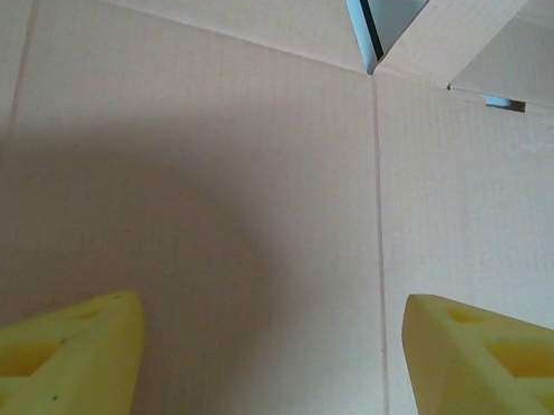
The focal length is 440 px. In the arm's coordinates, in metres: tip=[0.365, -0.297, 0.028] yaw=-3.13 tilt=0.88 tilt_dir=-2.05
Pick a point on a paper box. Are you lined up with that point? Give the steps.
Paper box: at (191, 175)
Spot straight below the gripper: (234, 310)
Error right in the image ≈ -0.014 m
Error up in the image ≈ 0.033 m
Image right, in the arm's axes = (cos(yaw), sin(yaw)) = (cos(-3.13), sin(-3.13)) = (-1.000, -0.012)
Image up, in the arm's axes = (-sin(yaw), cos(yaw)) = (0.012, -1.000)
Move = error right * image right + error up * image up = -0.014 * (-1.000, -0.012) + 0.033 * (0.012, -1.000) = (0.014, -0.033) m
Goal = tip + move = (0.365, -0.297) + (0.014, -0.033) = (0.379, -0.330) m
Length of the move = sqrt(0.014^2 + (-0.033)^2) = 0.036 m
Lined up (within 0.02 m)? 0.036 >= 0.02, so no
